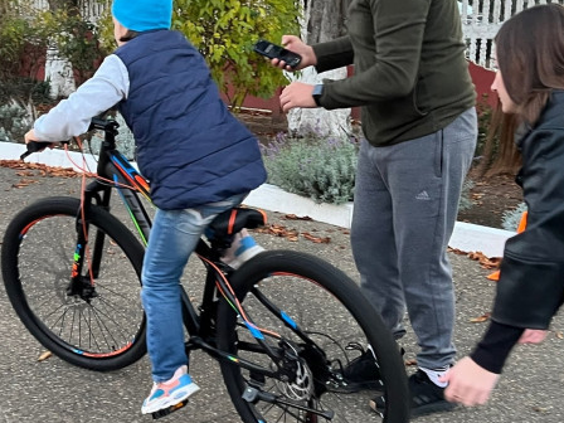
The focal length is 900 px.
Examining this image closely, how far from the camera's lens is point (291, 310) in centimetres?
309

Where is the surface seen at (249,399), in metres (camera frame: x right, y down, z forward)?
(-0.12, 0.67, 3.22)

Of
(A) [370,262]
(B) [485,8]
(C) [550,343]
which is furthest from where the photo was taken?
(B) [485,8]

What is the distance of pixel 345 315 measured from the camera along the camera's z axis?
2.93m

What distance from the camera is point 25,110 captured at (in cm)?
1078

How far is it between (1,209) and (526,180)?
5.25m

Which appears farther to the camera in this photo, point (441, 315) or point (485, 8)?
point (485, 8)

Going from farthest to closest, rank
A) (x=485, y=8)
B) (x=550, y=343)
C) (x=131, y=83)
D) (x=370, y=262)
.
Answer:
1. (x=485, y=8)
2. (x=550, y=343)
3. (x=370, y=262)
4. (x=131, y=83)

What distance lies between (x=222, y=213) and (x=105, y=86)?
1.96ft

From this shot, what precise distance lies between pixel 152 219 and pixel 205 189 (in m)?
0.51

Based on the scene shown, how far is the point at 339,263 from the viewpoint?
5620 mm

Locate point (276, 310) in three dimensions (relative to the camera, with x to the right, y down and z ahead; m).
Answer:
(-0.02, 0.34, 3.12)

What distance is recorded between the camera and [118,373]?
3980mm

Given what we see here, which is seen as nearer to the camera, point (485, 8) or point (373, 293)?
point (373, 293)

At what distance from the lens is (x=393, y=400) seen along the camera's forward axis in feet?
9.24

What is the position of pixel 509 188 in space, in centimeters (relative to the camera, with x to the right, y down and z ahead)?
(186, -19, 760)

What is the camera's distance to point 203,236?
3199mm

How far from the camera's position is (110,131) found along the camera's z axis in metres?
3.49

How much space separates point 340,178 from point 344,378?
3530 mm

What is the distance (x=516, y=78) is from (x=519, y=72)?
15mm

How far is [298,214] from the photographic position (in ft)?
21.8

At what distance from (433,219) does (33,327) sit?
1.93 metres

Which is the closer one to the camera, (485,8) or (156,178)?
(156,178)
